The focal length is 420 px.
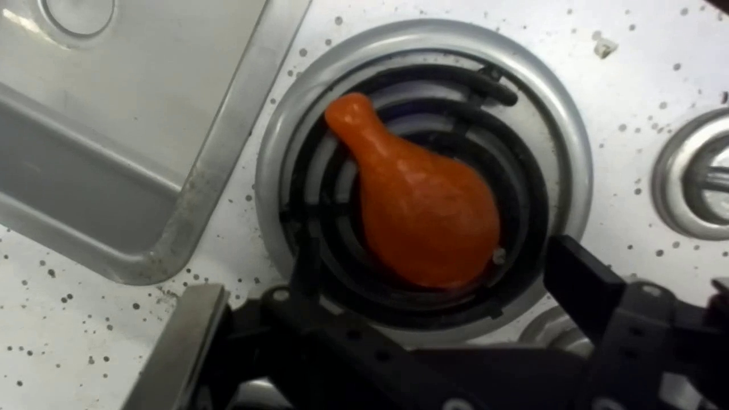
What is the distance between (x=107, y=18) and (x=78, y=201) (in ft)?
0.262

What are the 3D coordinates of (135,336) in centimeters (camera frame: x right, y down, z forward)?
(-10.6, 6.0, 19.3)

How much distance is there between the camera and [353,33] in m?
0.158

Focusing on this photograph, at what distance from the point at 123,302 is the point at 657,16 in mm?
246

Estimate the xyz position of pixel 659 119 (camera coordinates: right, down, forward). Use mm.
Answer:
(113, -33, 160)

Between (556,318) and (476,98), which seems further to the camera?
(556,318)

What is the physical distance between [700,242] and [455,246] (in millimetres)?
117

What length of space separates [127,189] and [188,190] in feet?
0.097

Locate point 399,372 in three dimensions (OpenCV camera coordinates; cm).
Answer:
(0.7, 3.1, 7.9)

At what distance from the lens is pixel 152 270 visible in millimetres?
183

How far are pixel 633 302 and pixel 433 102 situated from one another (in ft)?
0.282

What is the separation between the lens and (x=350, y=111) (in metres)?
0.123

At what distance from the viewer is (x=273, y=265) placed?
0.180m

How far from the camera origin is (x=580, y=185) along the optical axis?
0.157 m

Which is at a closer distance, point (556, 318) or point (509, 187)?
point (509, 187)

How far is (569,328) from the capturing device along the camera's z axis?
178mm

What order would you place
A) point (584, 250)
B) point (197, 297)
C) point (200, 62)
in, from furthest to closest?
point (200, 62) → point (584, 250) → point (197, 297)

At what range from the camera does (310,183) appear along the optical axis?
0.156 m

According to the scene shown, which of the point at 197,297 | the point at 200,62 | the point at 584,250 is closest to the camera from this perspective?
the point at 197,297

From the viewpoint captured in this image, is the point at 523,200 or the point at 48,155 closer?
the point at 523,200

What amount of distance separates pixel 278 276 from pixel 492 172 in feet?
0.326

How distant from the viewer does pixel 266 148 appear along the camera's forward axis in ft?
0.515

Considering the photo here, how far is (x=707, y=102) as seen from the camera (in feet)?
0.519
